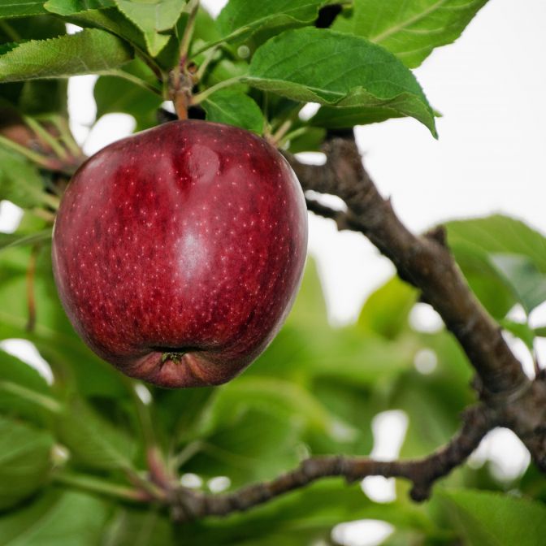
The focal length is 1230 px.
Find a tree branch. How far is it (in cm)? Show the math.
Location: (346, 470)
Edge pixels: (173, 511), (495, 426)
Apparent span = √((495 - 173)² + (511 - 426)²) = 333 px
True span ≈ 11.9 cm
Depth = focal length · true span / apparent span = 1230 · 11.9 / 333 = 44.0 cm
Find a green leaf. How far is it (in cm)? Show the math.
Location: (338, 72)
Edge pixels: (255, 53), (424, 95)
Apparent span = √((424 - 255)² + (95 - 53)²) = 174 px
True span ≈ 5.0 cm
Depth = focal length · true span / apparent span = 1230 · 5.0 / 174 = 35.3 cm
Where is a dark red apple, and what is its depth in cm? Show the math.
Location: (182, 252)
Edge pixels: (126, 371), (236, 127)
Apparent span = √((236 - 126)² + (371 - 127)²) = 268 px
True span ≈ 7.6 cm
Depth = focal length · true span / apparent span = 1230 · 7.6 / 268 = 34.9 cm
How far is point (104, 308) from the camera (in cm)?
34.9
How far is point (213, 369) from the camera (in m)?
0.367
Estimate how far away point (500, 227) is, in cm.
46.7
